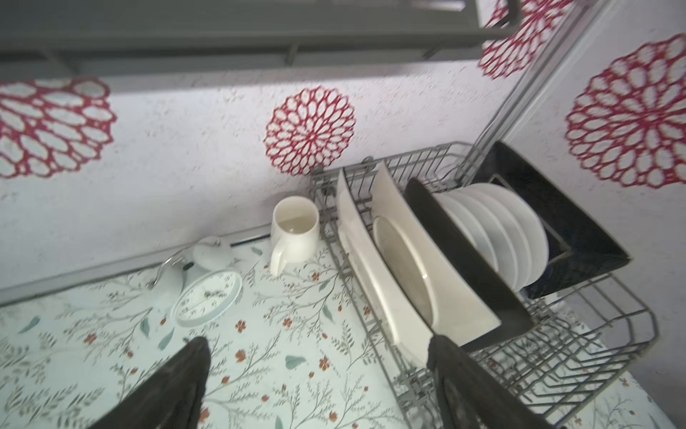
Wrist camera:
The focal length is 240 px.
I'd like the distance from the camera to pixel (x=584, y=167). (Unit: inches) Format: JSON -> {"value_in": 18.2}
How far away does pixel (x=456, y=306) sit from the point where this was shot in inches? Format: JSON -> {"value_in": 9.5}
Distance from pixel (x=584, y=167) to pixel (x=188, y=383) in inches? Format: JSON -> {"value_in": 26.7}
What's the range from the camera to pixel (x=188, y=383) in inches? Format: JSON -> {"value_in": 2.8}
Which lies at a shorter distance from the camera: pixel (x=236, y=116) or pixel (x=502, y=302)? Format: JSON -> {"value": "pixel (x=502, y=302)"}
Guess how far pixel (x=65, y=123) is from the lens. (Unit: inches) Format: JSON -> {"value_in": 10.2}
